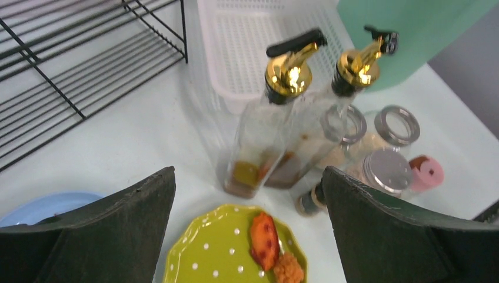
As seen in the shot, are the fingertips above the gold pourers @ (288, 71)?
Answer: No.
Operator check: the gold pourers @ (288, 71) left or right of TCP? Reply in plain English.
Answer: It's right for the gold pourers @ (288, 71).
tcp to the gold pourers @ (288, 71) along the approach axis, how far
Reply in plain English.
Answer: 7.3 centimeters in the pointing direction.
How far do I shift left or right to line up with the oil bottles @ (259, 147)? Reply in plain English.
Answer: It comes to 1.0 centimeters to the right.
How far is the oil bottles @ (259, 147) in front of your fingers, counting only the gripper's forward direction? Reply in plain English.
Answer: Around 8.1 centimeters to go.
